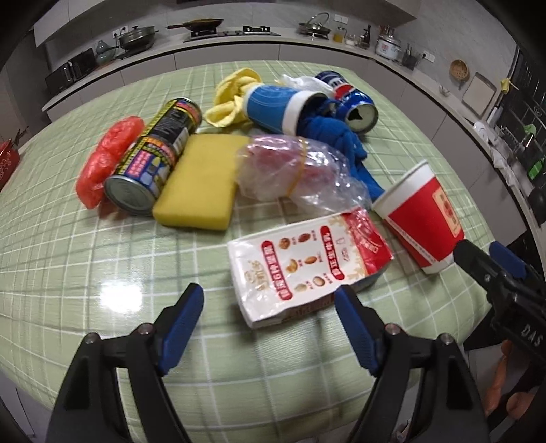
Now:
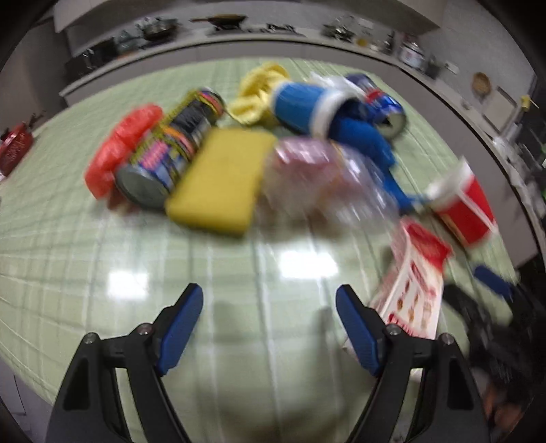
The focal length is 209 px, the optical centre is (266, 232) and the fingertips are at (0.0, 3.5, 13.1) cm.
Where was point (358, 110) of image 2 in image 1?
[327, 106]
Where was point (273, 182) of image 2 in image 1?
[248, 179]
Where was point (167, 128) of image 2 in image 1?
[148, 138]
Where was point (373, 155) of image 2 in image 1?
[342, 147]
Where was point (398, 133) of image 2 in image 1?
[369, 124]
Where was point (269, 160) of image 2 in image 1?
[243, 159]
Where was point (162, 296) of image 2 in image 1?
[154, 296]
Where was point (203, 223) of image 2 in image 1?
[188, 223]
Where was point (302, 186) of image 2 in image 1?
[274, 181]
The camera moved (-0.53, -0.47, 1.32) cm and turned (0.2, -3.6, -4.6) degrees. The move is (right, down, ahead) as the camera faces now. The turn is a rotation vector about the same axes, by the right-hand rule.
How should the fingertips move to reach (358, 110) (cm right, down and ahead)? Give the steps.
In image 1: (327, 106)
Lens distortion: too large to triangulate
Depth ~ 15.8 cm
Right of the camera ~ 8.6 cm
Down from the camera ~ -11.5 cm
Offset = (right, down, depth) - fingertips = (8.6, -11.5, 15.8) - (0.0, 3.5, 13.1) = (8.6, -15.0, 2.7) cm
Would closing now pinch that exact spot? no
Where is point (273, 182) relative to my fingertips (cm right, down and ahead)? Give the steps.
In image 1: (248, 179)
Lens distortion: small
Without the rotation = (248, 179) rotated by (-0.2, 3.6, 4.6) degrees = (265, 179)
Parallax in x = 265 - 273 = -8 px, too small to triangulate
Depth ~ 13.2 cm
Right of the camera = (x - centre x) * depth / focal length = (273 - 266) * 13.2 / 209 = 0.4 cm
Down from the camera = (y - centre y) * depth / focal length = (182 - 232) * 13.2 / 209 = -3.2 cm
Offset = (right, down, depth) - fingertips = (0.4, -3.2, 13.2) - (0.0, 3.5, 13.1) = (0.4, -6.7, 0.1) cm
Would closing now pinch that exact spot? no
